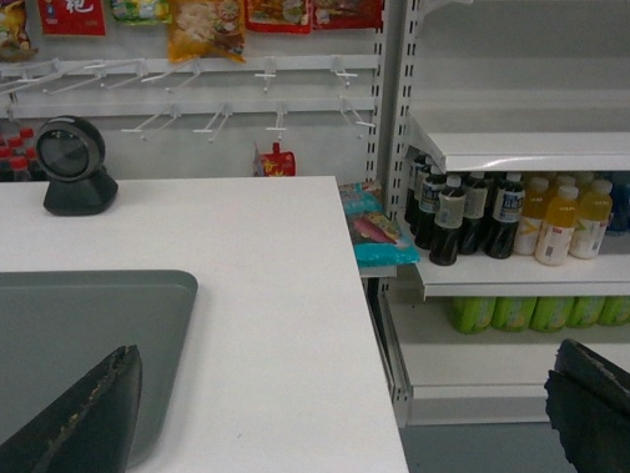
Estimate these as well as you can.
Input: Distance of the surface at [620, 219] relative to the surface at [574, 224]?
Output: 24.5cm
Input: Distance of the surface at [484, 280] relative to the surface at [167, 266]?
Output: 75.5cm
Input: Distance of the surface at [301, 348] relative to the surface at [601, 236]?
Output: 94.8cm
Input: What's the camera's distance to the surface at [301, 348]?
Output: 46.7cm
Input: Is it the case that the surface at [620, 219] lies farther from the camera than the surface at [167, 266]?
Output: yes
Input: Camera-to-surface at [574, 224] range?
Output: 109.7cm
